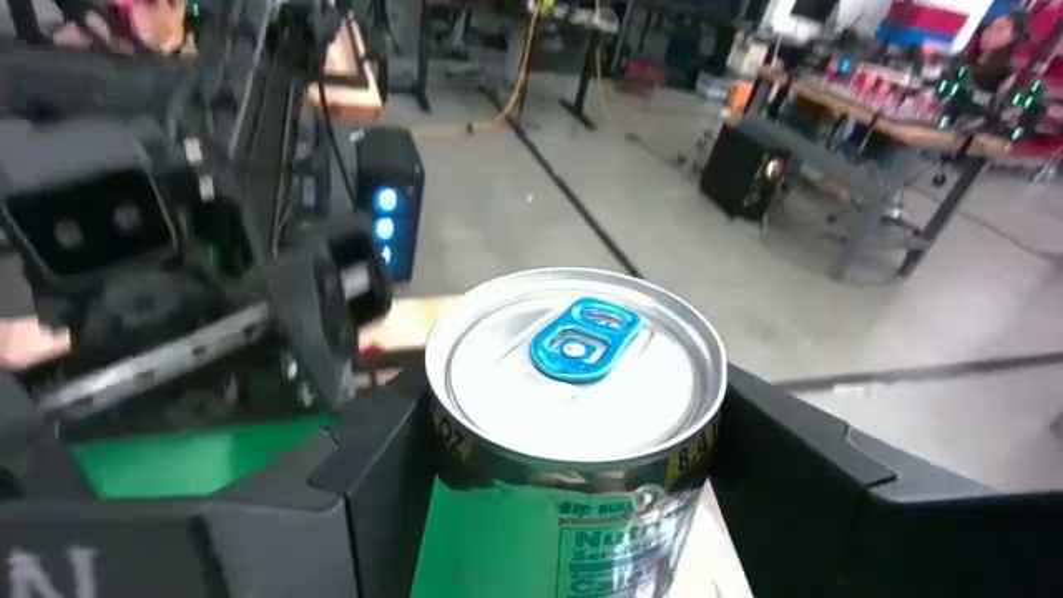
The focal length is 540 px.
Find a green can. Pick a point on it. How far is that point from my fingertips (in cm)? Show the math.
Where the fingertips would meet: at (580, 386), depth ≈ 10.9 cm
Green can: at (577, 359), depth ≈ 9.0 cm
Forward = object depth - fingertip depth = 9.0 - 10.9 = -1.9 cm
Right of the fingertips ≈ -0.2 cm
Down from the fingertips ≈ -0.8 cm
Total distance = √(forward² + right² + down²) = √((-1.9)² + (-0.2)² + (-0.8)²) = 2.1 cm
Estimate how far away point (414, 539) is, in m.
0.082
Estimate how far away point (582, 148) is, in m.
3.773
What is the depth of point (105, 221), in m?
0.194
